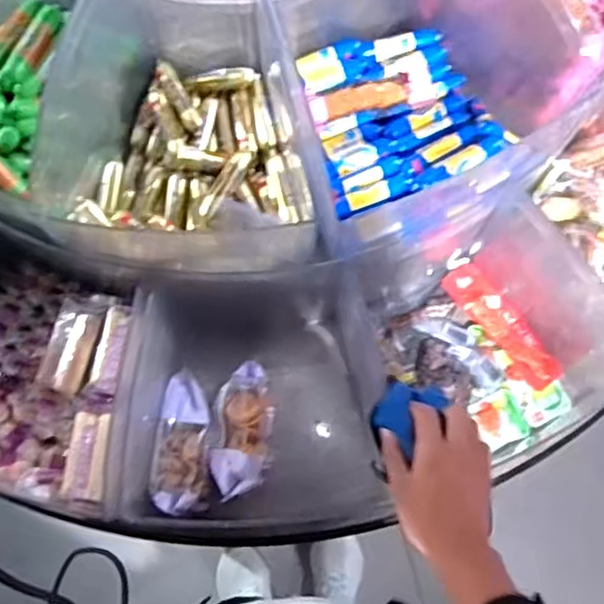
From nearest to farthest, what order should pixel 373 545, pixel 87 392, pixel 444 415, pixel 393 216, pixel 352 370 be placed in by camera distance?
pixel 444 415 → pixel 393 216 → pixel 87 392 → pixel 352 370 → pixel 373 545

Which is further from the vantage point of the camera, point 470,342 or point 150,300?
point 470,342

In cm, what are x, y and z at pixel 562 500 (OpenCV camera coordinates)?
(61.8, 47.1, 155.2)

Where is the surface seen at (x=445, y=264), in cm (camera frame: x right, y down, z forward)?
(19.5, -5.0, 89.3)

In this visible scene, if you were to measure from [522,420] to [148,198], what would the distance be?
52.8cm

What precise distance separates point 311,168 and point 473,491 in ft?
1.047

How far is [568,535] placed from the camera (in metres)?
1.541

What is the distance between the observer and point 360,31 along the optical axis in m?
0.795

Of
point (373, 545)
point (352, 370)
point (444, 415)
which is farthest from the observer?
point (373, 545)

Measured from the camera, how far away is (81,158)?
0.707 metres

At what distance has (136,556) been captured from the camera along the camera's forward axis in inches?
55.28

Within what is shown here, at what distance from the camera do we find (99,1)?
658mm

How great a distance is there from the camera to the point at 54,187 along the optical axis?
0.677 m

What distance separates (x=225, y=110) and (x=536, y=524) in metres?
1.256

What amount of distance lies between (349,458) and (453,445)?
11.42 inches

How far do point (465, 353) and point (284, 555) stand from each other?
2.490 ft

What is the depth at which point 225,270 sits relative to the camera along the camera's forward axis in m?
0.719

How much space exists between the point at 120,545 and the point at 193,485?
75.8cm

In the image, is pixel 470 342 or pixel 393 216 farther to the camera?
pixel 470 342

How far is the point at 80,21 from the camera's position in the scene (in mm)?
655

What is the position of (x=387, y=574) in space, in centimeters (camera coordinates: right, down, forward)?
(18.1, 58.1, 139.8)

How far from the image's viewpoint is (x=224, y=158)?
2.408 ft
